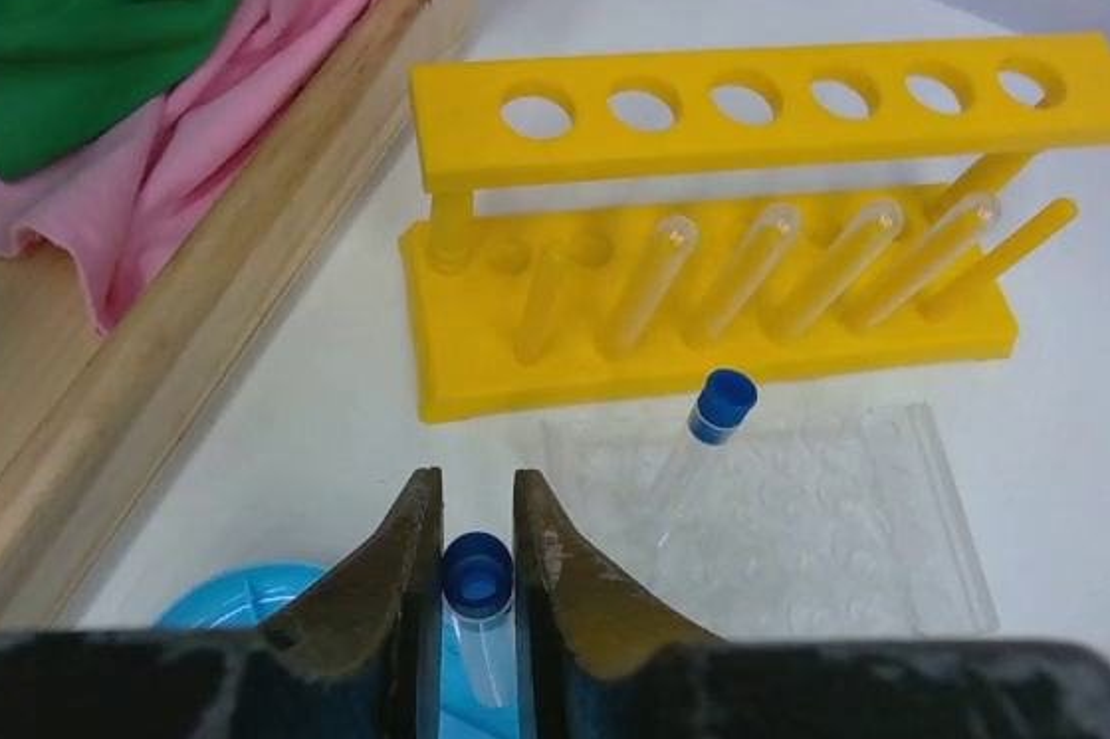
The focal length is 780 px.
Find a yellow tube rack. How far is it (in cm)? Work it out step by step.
Pixel: (526, 339)
Opposite edges: (401, 244), (1074, 212)
Size in pixels = sqrt((1074 - 401)^2 + (244 - 212)^2) = 674 px
True size: about 22.0 cm
Depth = focal length * true size / size in pixels = 780 * 22.0 / 674 = 25.5 cm
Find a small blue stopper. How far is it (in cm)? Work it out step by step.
Pixel: (476, 563)
Opposite edges: (477, 531), (477, 619)
Size in pixels = 619 - 531 = 88 px
True size: about 1.4 cm
Depth = focal length * true size / size in pixels = 780 * 1.4 / 88 = 12.4 cm
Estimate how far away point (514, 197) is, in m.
0.315
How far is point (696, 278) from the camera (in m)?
0.293
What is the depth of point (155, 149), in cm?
28.1
